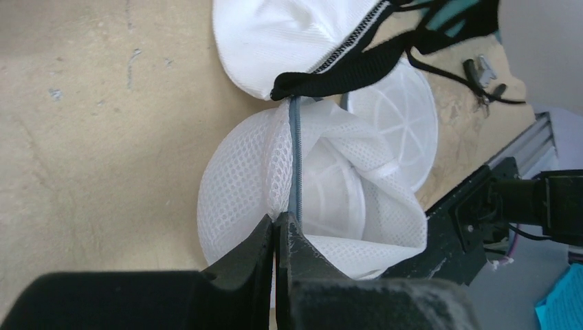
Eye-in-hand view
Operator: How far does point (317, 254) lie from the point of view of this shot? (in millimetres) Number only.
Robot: 95
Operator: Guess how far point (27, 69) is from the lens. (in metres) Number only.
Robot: 0.17
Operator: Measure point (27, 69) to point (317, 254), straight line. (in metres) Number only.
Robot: 0.20
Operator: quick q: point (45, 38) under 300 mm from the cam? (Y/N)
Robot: Y.
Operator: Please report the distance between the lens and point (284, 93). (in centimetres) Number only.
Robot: 18
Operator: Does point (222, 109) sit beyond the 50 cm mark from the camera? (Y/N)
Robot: N.
